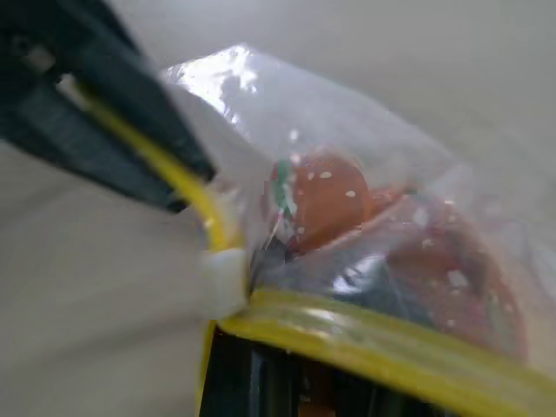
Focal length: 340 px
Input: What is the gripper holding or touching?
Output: A yellow strip on a clear bag
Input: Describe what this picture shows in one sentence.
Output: A dark gripper is at a clear plastic bag with a yellow strip and a white slider, with orange-brown, white-speckled items showing through the plastic, over a pale surface.
Input: Distance of the point located at <325, 195> from the lens?
Output: ~102 millimeters
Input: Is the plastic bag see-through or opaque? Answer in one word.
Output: See-through
Input: What is the depth value of the point at <109, 52>?
Output: ~72 millimeters
